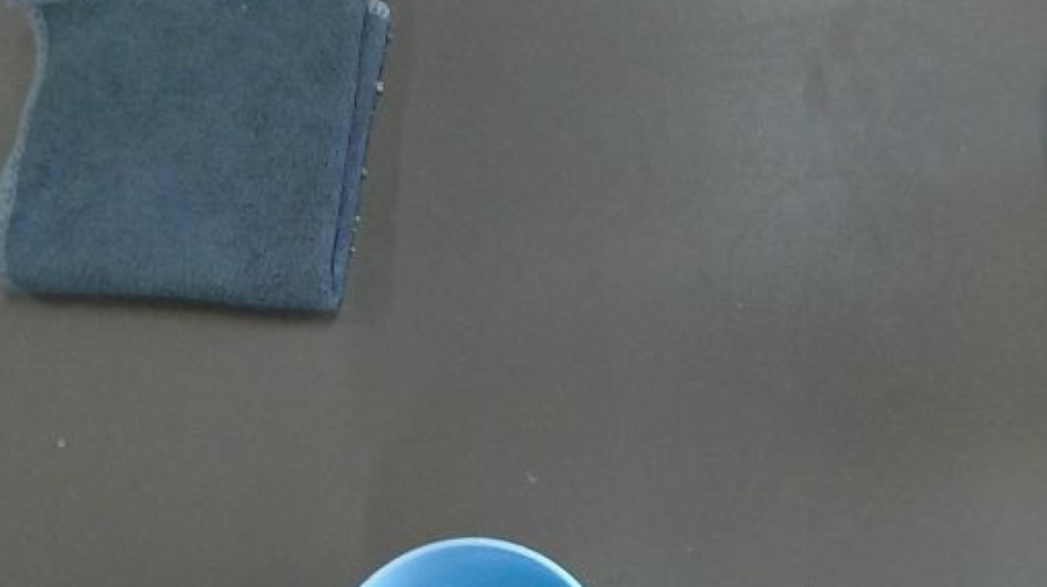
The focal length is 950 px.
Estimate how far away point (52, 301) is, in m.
0.340
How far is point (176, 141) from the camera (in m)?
0.338
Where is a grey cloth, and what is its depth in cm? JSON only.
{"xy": [186, 165], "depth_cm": 33.6}
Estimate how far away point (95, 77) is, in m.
0.344
